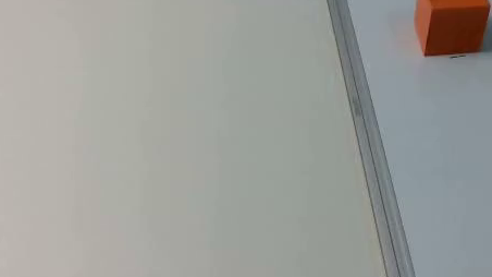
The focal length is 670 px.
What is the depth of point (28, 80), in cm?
61.0
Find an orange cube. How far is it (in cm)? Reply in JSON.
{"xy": [451, 14], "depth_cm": 56.9}
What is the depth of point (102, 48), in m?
0.637
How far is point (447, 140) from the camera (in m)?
0.538
